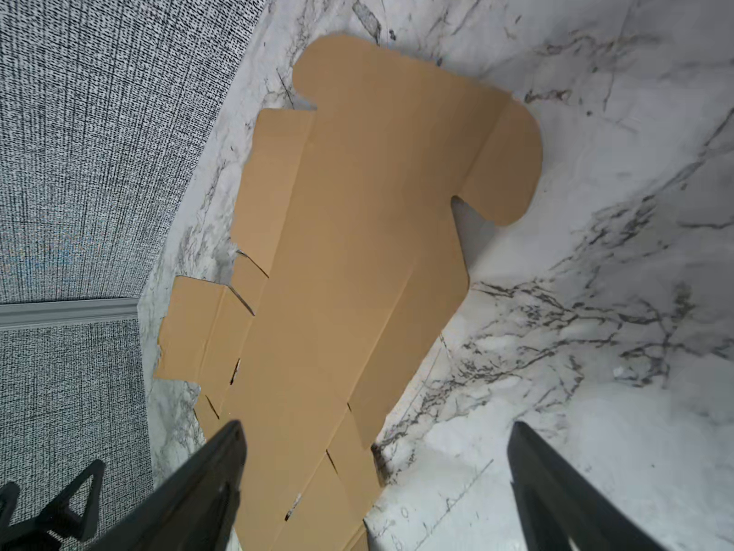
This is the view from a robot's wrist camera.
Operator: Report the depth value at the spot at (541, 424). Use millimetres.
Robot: 135 mm
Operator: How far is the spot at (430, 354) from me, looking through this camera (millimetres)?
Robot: 177 mm
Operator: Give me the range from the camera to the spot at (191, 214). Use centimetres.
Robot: 47.7 cm
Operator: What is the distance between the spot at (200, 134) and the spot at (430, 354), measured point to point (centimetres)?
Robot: 46.8 cm
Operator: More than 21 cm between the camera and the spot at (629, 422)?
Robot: no
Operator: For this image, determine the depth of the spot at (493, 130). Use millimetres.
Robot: 142 mm
